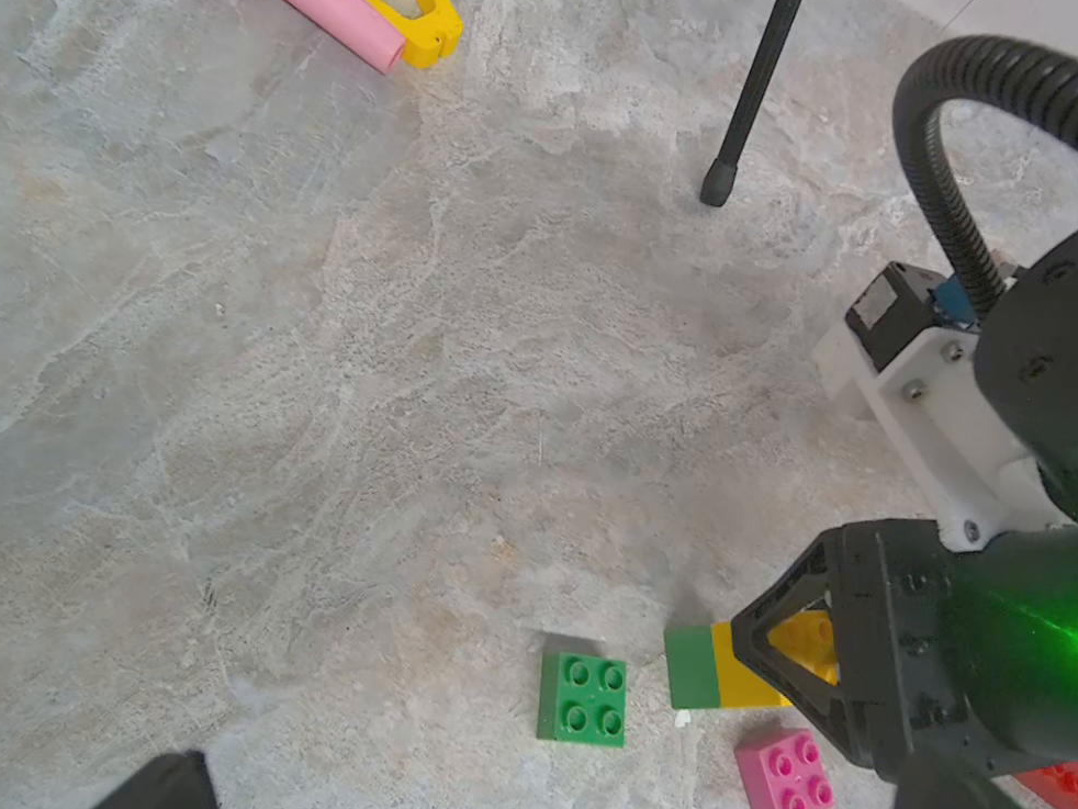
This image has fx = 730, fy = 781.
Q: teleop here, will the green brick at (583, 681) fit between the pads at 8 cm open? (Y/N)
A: Y.
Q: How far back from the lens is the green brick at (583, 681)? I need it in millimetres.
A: 303 mm.
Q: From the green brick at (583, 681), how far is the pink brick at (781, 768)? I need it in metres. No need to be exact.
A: Somewhere around 0.10 m.
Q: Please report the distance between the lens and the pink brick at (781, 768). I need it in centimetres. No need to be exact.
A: Close to 33 cm.
